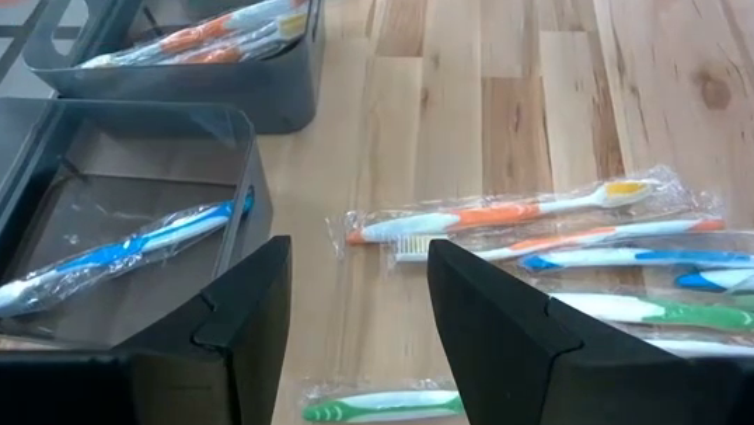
Query: Sweeping your eyes left to right across the picture, which one do you see second, the orange-and-white toothbrush at column 621, row 194 or the green-and-white toothbrush at column 397, row 406?
Result: the orange-and-white toothbrush
Query: Would lifting the green toothbrush at column 611, row 307 straight up in the picture leave it on the right side of the image?
Result: yes
Query: Looking from the camera, should the label 'the orange-and-white toothbrush at column 621, row 194 is on the left of the green-and-white toothbrush at column 397, row 406' be rejected?
Result: yes
Query: Once the photo is flipped top to bottom, which side of the frame holds the green toothbrush at column 611, row 307, left or right?
Result: right
